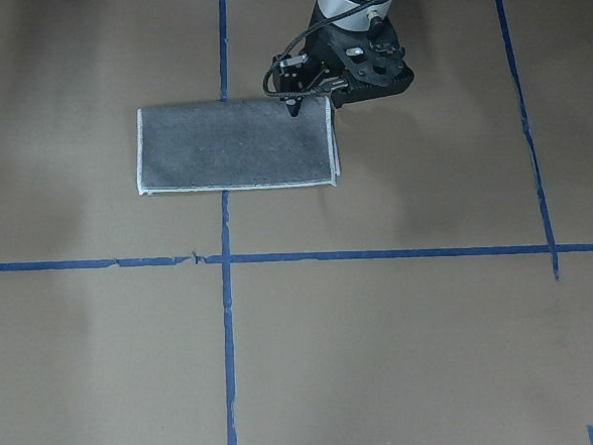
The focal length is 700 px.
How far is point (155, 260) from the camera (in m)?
0.830
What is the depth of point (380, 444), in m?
0.755
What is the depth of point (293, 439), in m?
0.753
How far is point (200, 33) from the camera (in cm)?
96.2
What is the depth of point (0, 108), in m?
0.902
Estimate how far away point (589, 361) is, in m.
0.806
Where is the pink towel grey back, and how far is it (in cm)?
(261, 143), 89.0 cm
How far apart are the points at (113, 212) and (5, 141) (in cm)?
17.1
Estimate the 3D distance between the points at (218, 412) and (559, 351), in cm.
39.9
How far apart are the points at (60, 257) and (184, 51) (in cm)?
32.5
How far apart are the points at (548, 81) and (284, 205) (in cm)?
41.4
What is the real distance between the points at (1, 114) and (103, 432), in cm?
41.9
